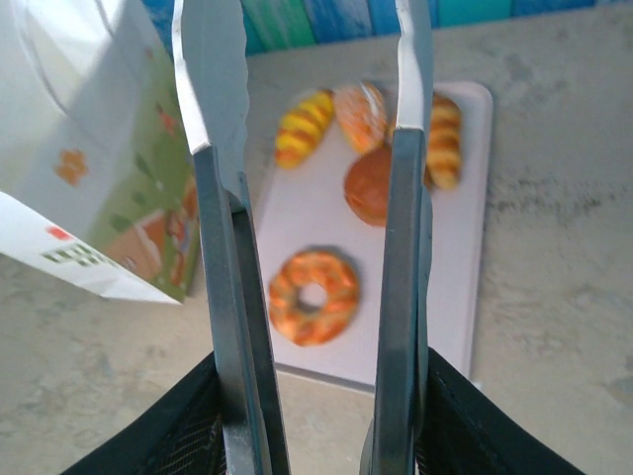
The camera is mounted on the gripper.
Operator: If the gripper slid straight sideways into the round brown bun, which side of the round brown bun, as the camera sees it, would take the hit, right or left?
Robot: left
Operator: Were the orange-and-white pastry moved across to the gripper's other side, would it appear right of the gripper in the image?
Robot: no
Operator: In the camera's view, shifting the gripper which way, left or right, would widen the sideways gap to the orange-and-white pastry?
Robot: left
